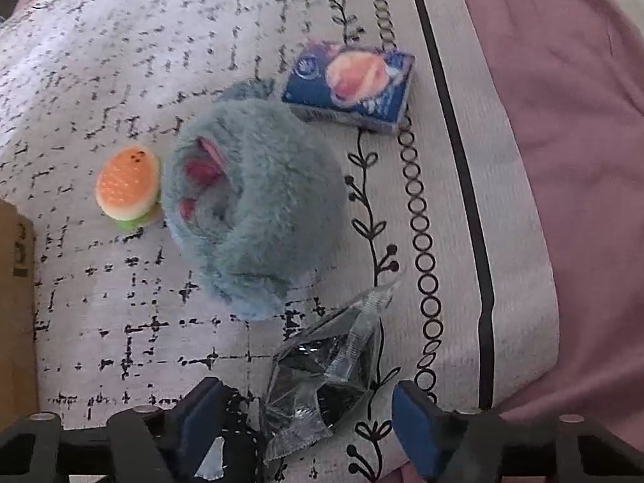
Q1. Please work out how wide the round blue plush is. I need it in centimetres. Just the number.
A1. 8.2

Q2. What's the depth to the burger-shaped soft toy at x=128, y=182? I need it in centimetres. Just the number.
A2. 27.2

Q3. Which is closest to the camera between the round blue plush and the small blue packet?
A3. round blue plush

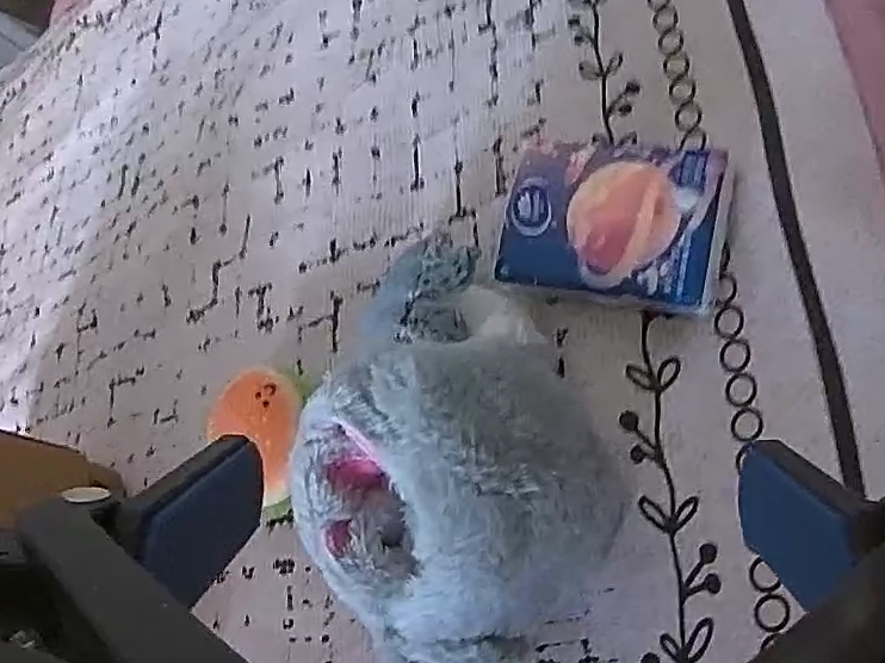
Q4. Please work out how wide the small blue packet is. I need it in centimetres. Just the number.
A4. 5.0

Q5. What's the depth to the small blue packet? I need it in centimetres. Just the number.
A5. 27.9

